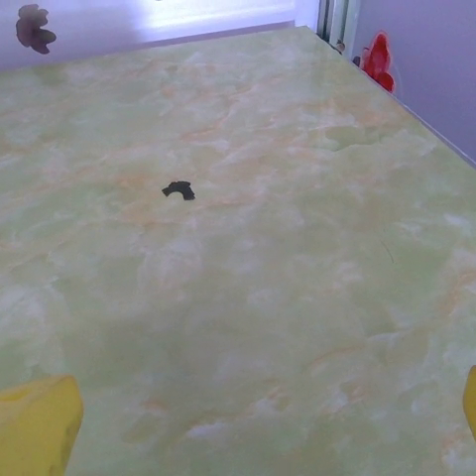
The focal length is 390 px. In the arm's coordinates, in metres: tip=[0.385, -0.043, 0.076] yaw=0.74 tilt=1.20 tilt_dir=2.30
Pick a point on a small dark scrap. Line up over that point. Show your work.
Small dark scrap: pixel (178, 189)
Where the gripper would land: (272, 463)
Gap right in the image ≈ -0.054 m
Gap up in the image ≈ 0.151 m
Image right, in the arm's axes = (cos(yaw), sin(yaw)) = (cos(0.74), sin(0.74)) = (0.738, 0.674)
Image up, in the arm's axes = (-sin(yaw), cos(yaw)) = (-0.674, 0.738)
Move = gap right · image right + gap up · image up = -0.054 · (0.738, 0.674) + 0.151 · (-0.674, 0.738) = (-0.142, 0.075) m
Target = tip + move = (0.385, -0.043) + (-0.142, 0.075) = (0.243, 0.032) m
Distance to move = √((-0.142)² + 0.075²) = 0.161 m
Lined up to begin with (within 0.02 m)? 0.161 ≥ 0.02, so no
